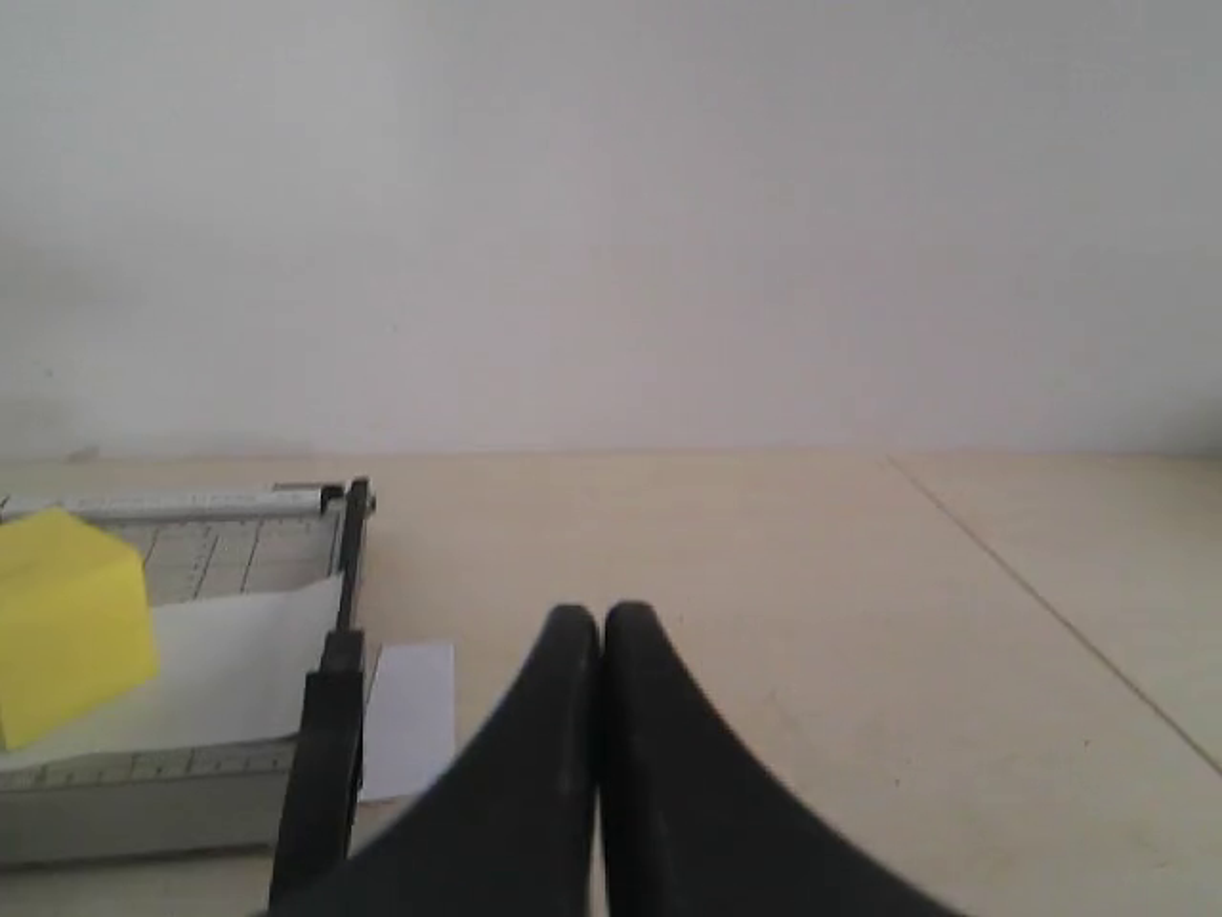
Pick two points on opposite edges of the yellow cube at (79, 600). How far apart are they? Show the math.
Actual span ≈ 7.6 cm
Edge pixels: (79, 520), (79, 715)
Apparent span = 715 − 520 = 195 px
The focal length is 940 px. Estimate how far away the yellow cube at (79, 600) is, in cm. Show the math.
Depth = focal length × actual span ÷ apparent span = 940 × 7.6 ÷ 195 = 36.6 cm
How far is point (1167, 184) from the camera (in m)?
0.696
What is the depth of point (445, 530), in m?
0.595
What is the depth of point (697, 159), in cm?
63.6
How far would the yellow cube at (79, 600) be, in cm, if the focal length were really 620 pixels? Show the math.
Depth = focal length × actual span ÷ apparent span = 620 × 7.6 ÷ 195 = 24.2 cm
